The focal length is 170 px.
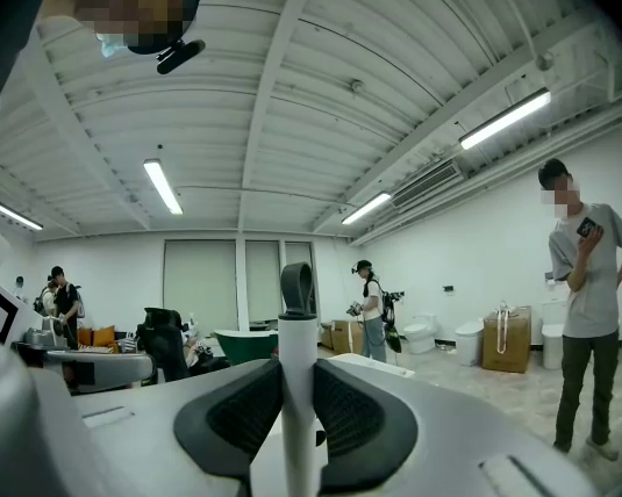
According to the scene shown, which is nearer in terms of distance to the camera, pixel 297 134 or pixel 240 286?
pixel 297 134

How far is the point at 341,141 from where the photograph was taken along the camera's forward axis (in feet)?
5.983

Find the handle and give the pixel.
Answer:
(299, 434)

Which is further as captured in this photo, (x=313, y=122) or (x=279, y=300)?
(x=279, y=300)

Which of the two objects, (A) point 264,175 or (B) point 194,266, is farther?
(B) point 194,266

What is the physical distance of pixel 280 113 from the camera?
1418 millimetres

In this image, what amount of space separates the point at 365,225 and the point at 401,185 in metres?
1.740

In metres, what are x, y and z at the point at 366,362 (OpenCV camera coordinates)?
(0.452, 0.886, 1.176)

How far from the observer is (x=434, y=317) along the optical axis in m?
2.458

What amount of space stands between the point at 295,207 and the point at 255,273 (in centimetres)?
156.7

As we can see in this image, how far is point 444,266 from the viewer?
260.3 cm

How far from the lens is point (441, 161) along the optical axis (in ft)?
5.984

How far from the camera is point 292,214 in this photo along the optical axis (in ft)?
11.073

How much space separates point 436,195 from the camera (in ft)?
7.931

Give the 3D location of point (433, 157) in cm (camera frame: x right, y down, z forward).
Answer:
(163.5, -126.0, 201.9)

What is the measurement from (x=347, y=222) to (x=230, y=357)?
307.0cm

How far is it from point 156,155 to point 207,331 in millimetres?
2930

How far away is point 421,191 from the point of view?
7.908 feet
